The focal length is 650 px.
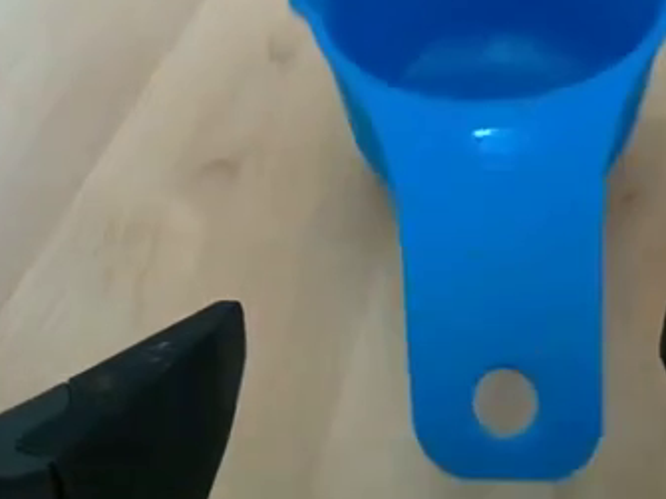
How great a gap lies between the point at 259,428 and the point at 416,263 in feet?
0.186

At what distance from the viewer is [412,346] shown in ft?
0.359

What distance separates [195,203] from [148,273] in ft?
0.079

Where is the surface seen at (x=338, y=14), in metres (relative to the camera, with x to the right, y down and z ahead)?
(0.002, -0.055, 0.150)

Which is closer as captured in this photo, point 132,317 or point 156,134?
point 132,317

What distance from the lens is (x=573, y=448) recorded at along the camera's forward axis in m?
0.099

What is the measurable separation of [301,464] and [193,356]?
0.193 ft

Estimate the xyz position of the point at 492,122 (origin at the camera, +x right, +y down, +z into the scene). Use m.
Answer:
(0.030, -0.024, 0.118)

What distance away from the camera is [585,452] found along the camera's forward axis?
0.099 meters

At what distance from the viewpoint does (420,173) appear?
4.68 inches

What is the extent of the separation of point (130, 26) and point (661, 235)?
0.196 m

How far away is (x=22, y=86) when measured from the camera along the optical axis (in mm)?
234

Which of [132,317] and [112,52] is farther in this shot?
[112,52]

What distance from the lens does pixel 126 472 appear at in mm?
73

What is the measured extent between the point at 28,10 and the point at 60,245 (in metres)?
0.128

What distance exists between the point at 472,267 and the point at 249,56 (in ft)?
0.453

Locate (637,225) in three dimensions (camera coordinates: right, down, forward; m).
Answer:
(0.075, -0.006, 0.152)

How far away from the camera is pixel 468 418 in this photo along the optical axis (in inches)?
4.11

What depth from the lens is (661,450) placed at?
4.85 inches

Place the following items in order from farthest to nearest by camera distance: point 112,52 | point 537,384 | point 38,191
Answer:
1. point 112,52
2. point 38,191
3. point 537,384

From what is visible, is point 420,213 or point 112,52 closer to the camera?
point 420,213

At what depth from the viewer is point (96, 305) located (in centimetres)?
17.2

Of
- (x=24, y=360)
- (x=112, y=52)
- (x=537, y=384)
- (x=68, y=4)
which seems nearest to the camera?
(x=537, y=384)
